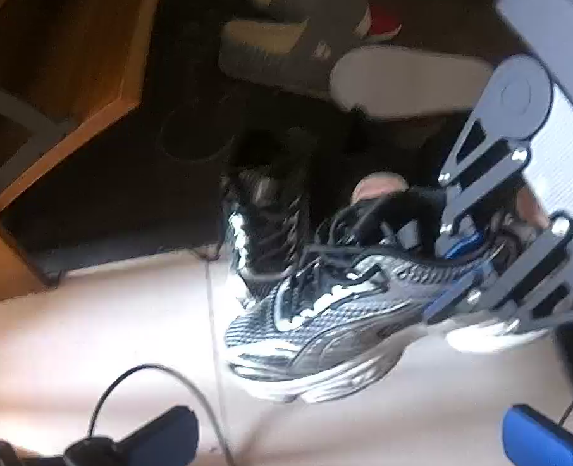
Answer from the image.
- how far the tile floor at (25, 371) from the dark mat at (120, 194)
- 24.4 cm
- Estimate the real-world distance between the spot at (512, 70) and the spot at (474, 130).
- 3.9 cm
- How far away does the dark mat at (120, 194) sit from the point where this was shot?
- 57.4 cm
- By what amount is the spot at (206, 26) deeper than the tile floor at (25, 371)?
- 30.5 cm
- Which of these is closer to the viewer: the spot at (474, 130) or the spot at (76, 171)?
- The spot at (474, 130)
